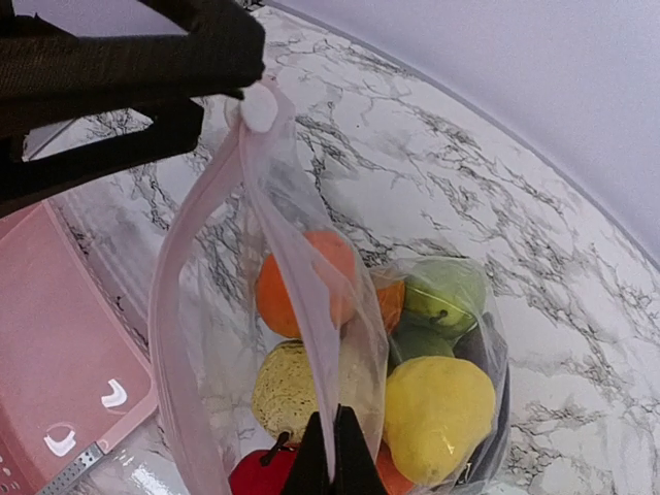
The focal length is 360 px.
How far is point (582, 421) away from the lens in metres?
0.28

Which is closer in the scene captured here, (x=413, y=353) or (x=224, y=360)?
(x=413, y=353)

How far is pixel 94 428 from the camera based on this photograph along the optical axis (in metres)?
0.23

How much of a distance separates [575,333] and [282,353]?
1.117 feet

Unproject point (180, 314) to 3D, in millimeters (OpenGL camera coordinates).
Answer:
(-124, -61, -291)

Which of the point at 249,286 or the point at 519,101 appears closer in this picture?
the point at 249,286

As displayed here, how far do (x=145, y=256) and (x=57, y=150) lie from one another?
0.21 metres

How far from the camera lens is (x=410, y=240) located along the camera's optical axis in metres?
0.35

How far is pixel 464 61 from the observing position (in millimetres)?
445

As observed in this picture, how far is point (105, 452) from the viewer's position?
16.5cm

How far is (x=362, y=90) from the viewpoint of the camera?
44.2 centimetres

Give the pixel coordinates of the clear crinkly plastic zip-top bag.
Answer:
(206, 309)

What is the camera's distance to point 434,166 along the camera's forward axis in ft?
1.31

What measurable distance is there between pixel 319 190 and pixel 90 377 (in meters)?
0.29

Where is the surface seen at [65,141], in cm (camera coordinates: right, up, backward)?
(-32.7, 13.1, -35.7)

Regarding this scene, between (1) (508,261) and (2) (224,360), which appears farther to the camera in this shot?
(1) (508,261)

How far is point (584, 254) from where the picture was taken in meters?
0.38

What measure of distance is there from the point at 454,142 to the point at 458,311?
271mm
